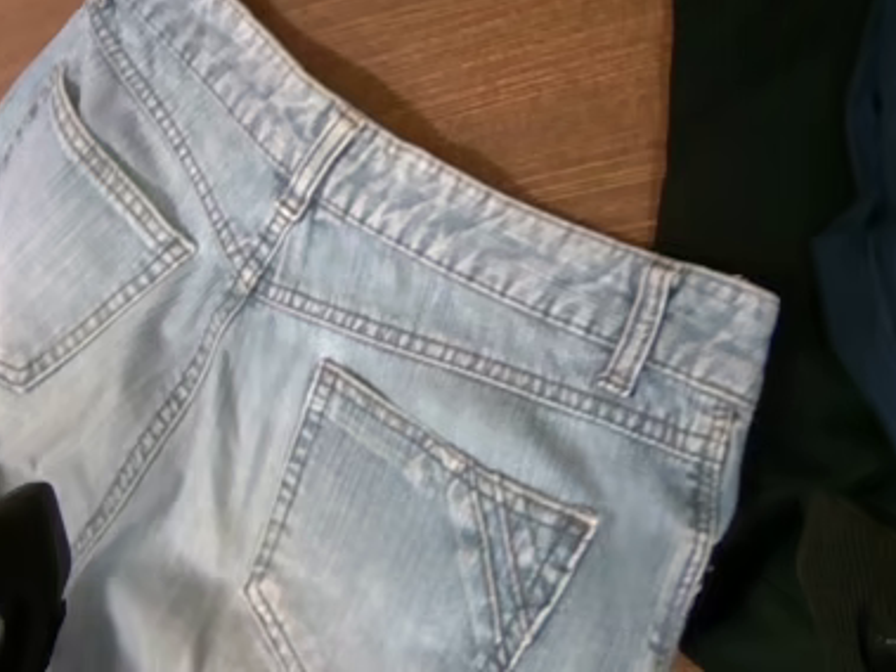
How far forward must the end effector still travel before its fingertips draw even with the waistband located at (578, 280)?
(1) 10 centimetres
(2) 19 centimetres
2
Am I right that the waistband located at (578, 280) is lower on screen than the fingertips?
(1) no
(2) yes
1
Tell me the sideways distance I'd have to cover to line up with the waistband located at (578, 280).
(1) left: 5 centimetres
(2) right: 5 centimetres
2
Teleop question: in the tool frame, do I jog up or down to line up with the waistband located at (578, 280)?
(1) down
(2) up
1
